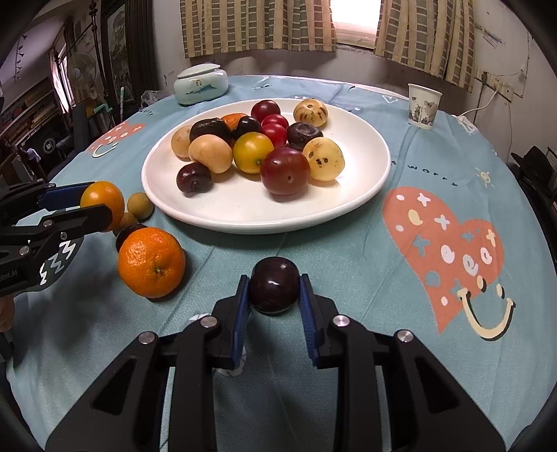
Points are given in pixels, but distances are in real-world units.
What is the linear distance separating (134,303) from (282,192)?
0.469 feet

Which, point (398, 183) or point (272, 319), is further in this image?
point (398, 183)

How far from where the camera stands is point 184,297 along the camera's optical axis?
0.417ft

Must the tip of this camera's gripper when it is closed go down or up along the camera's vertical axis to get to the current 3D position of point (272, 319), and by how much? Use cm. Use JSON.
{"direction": "down", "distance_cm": 1.8}

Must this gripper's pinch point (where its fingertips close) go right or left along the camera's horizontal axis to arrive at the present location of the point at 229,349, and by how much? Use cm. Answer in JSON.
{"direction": "left", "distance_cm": 1.8}

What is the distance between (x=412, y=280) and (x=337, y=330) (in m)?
0.091

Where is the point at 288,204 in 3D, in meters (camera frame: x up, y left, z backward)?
(0.018, -0.010, -0.172)

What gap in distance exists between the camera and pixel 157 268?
10.9cm

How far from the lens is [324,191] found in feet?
0.596

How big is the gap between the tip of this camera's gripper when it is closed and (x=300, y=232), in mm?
46

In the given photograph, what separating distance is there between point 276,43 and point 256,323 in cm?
102.3

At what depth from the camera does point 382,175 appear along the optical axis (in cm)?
15.0

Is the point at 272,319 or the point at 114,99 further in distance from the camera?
the point at 114,99

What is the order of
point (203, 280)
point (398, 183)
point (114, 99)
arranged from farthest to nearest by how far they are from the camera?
point (114, 99), point (398, 183), point (203, 280)

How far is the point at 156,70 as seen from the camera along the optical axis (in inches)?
42.57

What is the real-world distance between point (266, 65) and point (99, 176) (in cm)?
107.0

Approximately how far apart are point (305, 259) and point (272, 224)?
38 mm

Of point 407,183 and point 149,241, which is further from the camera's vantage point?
point 407,183

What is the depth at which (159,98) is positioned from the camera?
0.899 meters

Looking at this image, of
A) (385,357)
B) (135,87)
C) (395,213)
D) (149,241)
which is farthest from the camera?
(135,87)

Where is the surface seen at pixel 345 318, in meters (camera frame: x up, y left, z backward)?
(-0.038, -0.029, -0.079)

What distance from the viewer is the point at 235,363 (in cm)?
6.5

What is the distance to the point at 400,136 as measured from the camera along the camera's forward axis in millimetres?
272

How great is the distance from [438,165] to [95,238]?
421mm

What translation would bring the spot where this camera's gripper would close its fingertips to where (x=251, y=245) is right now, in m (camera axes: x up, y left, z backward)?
(0.024, 0.018, -0.022)

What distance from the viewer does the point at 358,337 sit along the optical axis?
67 mm

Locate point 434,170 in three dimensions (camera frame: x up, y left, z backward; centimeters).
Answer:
(7.3, -20.4, -21.2)
